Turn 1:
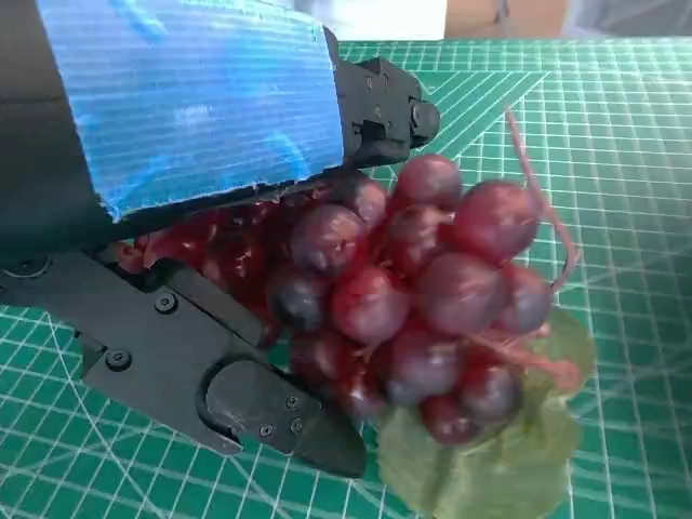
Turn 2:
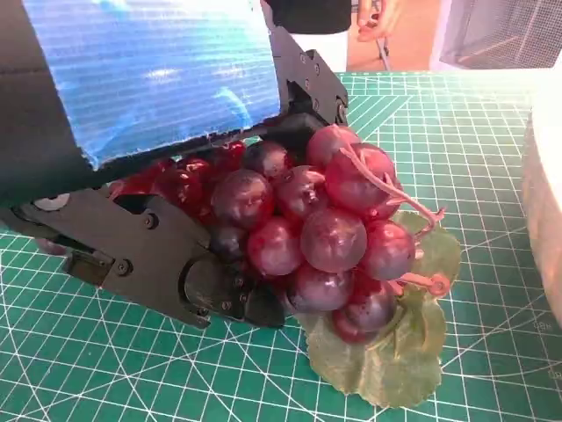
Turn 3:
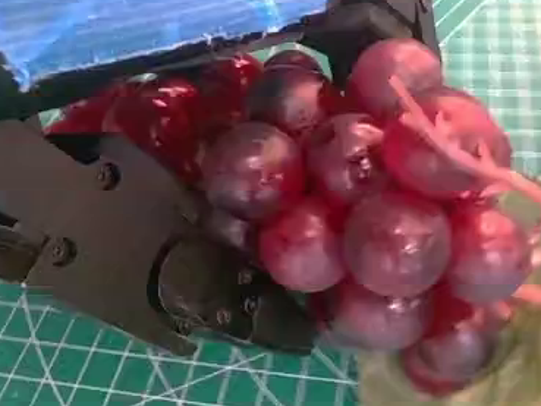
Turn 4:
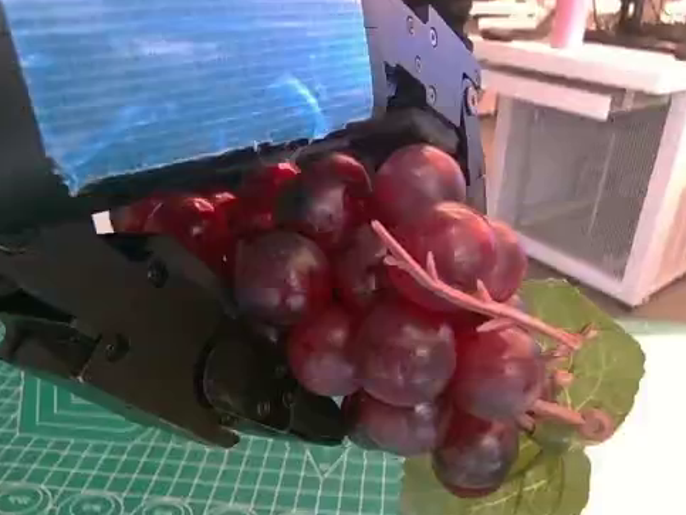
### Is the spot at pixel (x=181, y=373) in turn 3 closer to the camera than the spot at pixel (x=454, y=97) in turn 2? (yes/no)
yes

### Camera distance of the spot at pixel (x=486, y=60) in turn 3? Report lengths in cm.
~20.7 cm

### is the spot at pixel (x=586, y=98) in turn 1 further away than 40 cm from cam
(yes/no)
no

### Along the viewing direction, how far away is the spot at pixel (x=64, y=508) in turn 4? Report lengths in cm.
~30.1 cm

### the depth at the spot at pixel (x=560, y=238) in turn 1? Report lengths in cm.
~15.9 cm

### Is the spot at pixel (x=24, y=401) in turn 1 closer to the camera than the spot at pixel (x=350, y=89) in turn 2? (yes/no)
yes

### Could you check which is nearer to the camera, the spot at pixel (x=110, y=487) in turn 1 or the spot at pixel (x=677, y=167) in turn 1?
the spot at pixel (x=110, y=487) in turn 1

